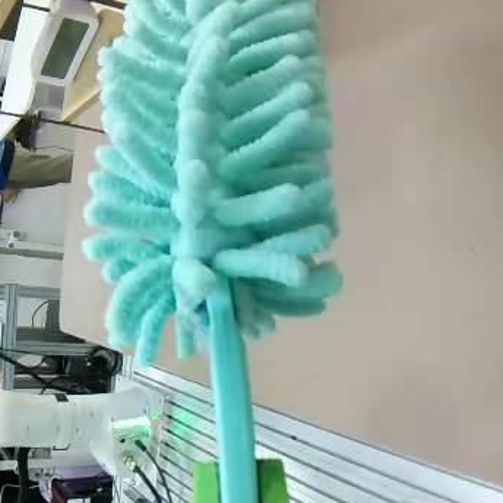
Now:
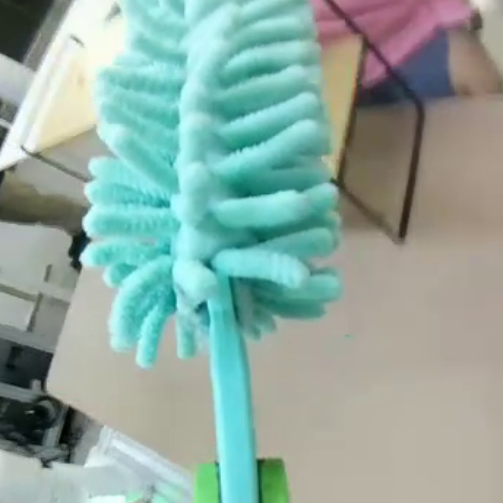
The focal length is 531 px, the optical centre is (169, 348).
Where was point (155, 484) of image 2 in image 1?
[173, 398]
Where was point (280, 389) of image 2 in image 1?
hidden
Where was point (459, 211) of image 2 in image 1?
[361, 28]
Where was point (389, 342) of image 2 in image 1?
hidden
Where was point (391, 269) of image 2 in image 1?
hidden
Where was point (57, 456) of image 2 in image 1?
hidden
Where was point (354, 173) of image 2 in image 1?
hidden
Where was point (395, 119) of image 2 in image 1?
out of view
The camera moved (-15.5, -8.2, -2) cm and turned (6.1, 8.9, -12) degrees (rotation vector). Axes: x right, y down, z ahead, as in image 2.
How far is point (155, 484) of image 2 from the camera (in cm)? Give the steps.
In image 1: (173, 398)
Lens distortion: small
Without the rotation = (173, 398) rotated by (-6.1, -8.9, 12) degrees = (73, 447)
Shift in x = 73 - 155 = -82 px
Pixels from centre = 73 - 169 = -96 px
Depth = (focal length * move right - pixels from centre * move ahead) / shift = (531 * (-15.5) - (-96) * (-2)) / (-82) = (-8230.5 - 192) / (-82) = -8422.5 / (-82) = 102.7 cm
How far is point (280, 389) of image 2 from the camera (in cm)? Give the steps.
In image 1: hidden, so can't triangulate
Estimated depth ~ 69.9 cm
